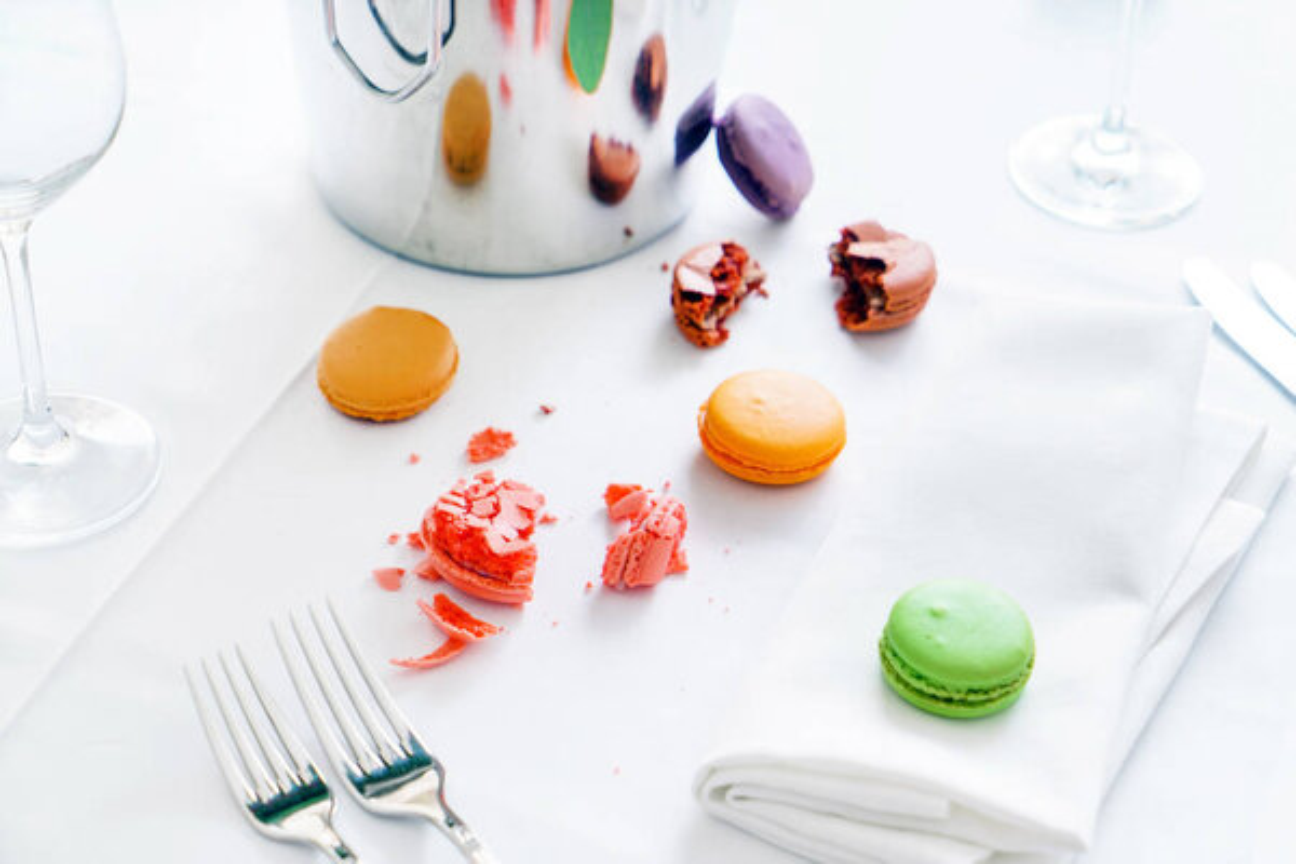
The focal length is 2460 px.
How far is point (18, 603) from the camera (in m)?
0.75
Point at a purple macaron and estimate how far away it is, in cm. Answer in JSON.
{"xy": [763, 156], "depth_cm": 89.2}
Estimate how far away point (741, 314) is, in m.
0.87
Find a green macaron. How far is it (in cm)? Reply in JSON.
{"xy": [957, 649], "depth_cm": 67.4}
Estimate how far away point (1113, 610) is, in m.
0.70
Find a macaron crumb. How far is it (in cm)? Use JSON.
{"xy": [644, 536], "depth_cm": 74.8}
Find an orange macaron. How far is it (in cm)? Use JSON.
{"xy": [772, 426], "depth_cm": 78.7}
